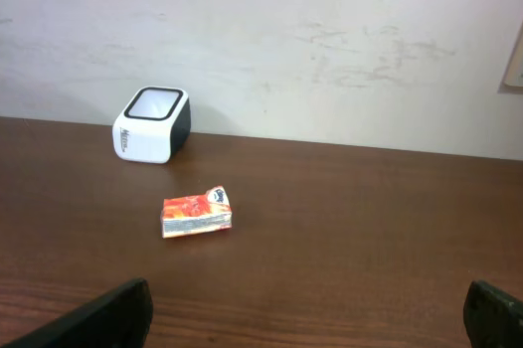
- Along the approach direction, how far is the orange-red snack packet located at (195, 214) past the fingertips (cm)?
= 23.3
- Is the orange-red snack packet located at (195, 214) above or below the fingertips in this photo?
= above
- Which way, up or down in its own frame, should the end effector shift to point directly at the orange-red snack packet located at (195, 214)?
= down
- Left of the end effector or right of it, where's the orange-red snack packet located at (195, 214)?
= left
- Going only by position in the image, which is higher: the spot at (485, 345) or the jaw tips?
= the jaw tips
